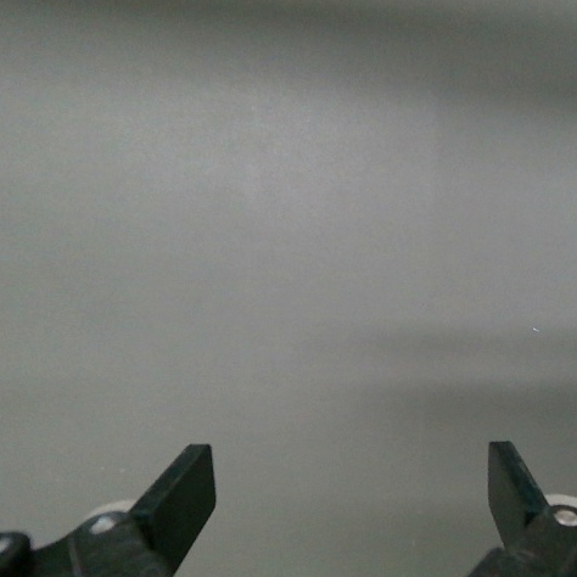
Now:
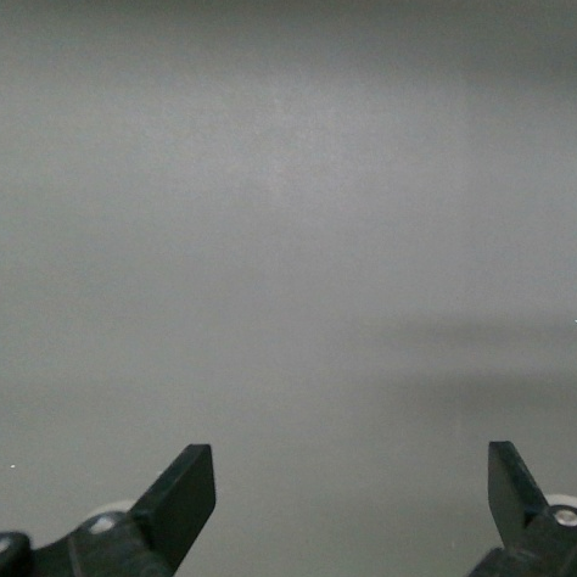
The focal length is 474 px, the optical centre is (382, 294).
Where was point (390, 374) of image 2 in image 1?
[357, 376]
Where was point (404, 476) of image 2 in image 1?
[368, 476]
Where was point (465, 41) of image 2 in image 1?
[437, 61]
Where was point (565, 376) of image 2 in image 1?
[523, 381]
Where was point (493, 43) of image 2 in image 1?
[463, 64]
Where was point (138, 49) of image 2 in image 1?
[118, 50]
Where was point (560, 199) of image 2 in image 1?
[522, 213]
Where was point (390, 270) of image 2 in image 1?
[359, 276]
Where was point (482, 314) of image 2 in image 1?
[447, 320]
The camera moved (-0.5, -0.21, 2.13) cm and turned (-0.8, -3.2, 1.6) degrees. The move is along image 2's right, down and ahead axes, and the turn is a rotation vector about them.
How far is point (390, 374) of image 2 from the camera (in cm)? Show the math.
Same point in image 1: (357, 376)
Lens distortion: small
Without the rotation = (357, 376) rotated by (0.8, 3.2, -1.6) degrees = (386, 369)
Disparity in y = 369 - 374 = -5 px, too small to triangulate
Depth: about 57.2 cm
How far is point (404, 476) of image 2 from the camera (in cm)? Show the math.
Same point in image 1: (368, 476)
Lens distortion: small
Without the rotation = (368, 476) rotated by (0.8, 3.2, -1.6) degrees = (399, 468)
Disparity in y = 468 - 476 = -8 px, too small to triangulate
Depth: about 59.4 cm
